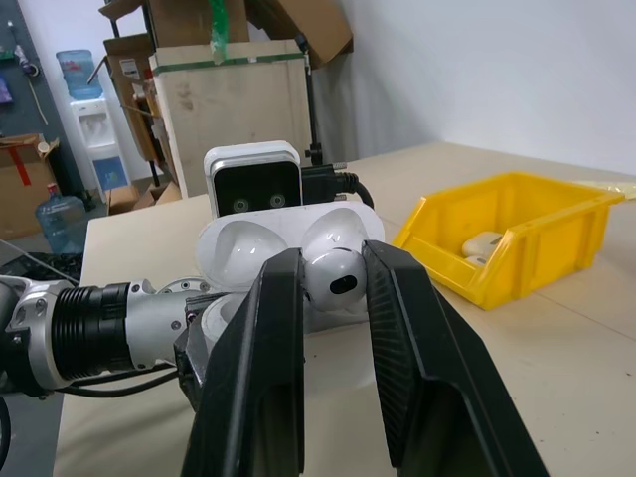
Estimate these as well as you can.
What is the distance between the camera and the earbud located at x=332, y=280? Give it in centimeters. 9.4 cm.
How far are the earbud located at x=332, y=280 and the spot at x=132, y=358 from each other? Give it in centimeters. 19.3 cm.
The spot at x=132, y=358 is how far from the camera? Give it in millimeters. 237 mm.
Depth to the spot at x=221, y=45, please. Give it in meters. 1.023 m.
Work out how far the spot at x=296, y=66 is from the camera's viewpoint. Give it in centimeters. 116.1 cm.
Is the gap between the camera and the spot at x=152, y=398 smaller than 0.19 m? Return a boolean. False
